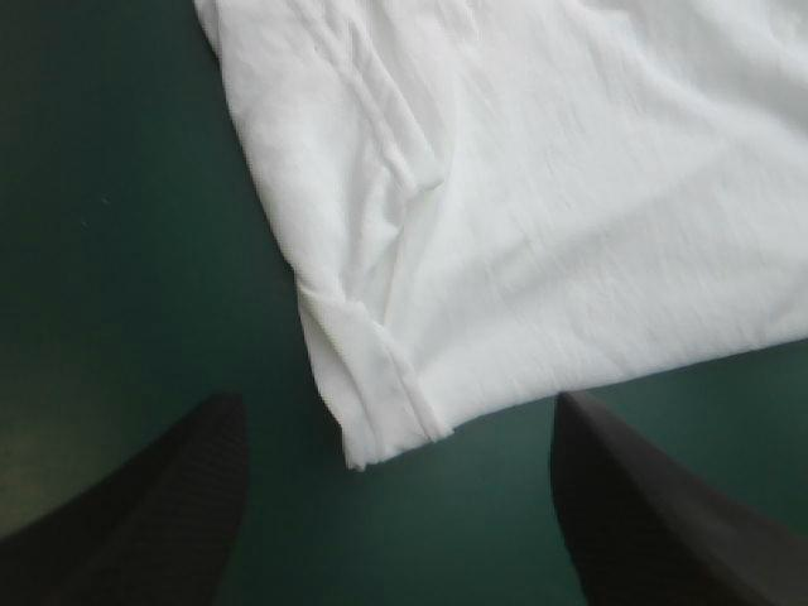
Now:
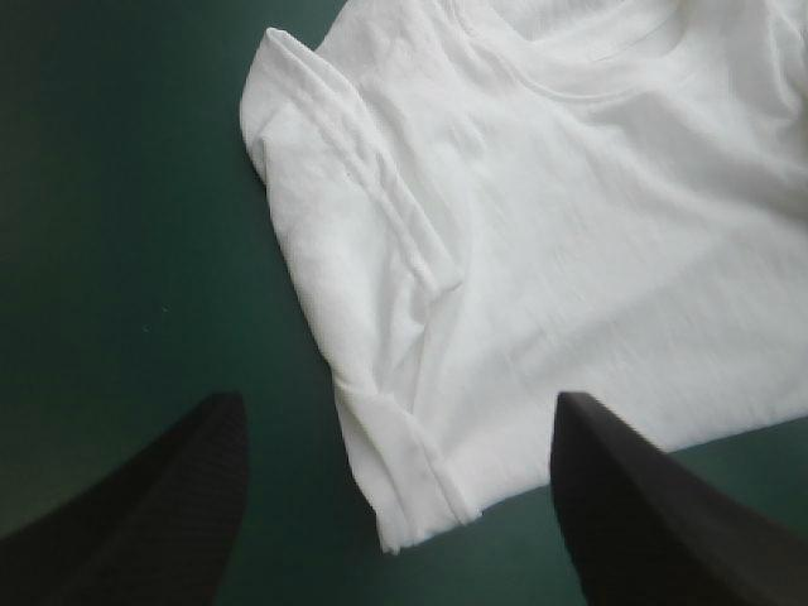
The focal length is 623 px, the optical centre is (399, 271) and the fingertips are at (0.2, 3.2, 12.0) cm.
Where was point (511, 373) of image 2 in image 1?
[492, 285]
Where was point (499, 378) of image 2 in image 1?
[478, 290]
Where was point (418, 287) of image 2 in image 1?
[394, 183]
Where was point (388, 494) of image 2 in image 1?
[355, 408]
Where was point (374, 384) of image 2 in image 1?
[341, 290]
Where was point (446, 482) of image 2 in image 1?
[417, 399]
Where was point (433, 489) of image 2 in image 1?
[403, 405]
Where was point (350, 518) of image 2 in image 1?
[314, 432]
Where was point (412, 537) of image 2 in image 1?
[379, 453]
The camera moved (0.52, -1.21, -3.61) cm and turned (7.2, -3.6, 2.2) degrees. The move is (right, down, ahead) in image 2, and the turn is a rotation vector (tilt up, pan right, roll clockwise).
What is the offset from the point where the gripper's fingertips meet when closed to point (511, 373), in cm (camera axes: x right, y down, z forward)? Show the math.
Same point in image 1: (492, 285)
Lens distortion: small
With the camera's turn undone = (492, 285) rotated by (-7.2, 3.6, -2.2) degrees = (536, 360)
Disparity in x = 536 - 511 = 25 px
Pixels from centre = 536 - 399 = 137 px
Depth = (focal length × move right - pixels from centre × move ahead) / disparity = (623 × 0.52 - 137 × (-3.61)) / 25 = (323.96 - (-494.57)) / 25 = 818.53 / 25 = 32.7 cm
Right of the camera = (x - centre x) × depth / focal length = (511 - 399) × 32.7 / 623 = 5.9 cm
Down from the camera = (y - centre y) × depth / focal length = (373 - 271) × 32.7 / 623 = 5.4 cm
Offset = (right, down, depth) - fingertips = (5.9, 5.4, 32.7) - (0.2, 3.2, 12.0) = (5.7, 2.2, 20.7) cm
Between the fingers? no
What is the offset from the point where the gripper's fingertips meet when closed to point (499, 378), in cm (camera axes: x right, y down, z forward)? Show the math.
Same point in image 1: (478, 290)
Lens distortion: small
With the camera's turn undone = (478, 290) rotated by (-7.2, 3.6, -2.2) degrees = (522, 366)
Disparity in x = 522 - 499 = 23 px
Pixels from centre = 522 - 399 = 123 px
Depth = (focal length × move right - pixels from centre × move ahead) / disparity = (623 × 0.52 - 123 × (-3.61)) / 23 = (323.96 - (-444.03)) / 23 = 767.99 / 23 = 33.4 cm
Right of the camera = (x - centre x) × depth / focal length = (499 - 399) × 33.4 / 623 = 5.4 cm
Down from the camera = (y - centre y) × depth / focal length = (378 - 271) × 33.4 / 623 = 5.7 cm
Offset = (right, down, depth) - fingertips = (5.4, 5.7, 33.4) - (0.2, 3.2, 12.0) = (5.2, 2.5, 21.4) cm
Between the fingers? no
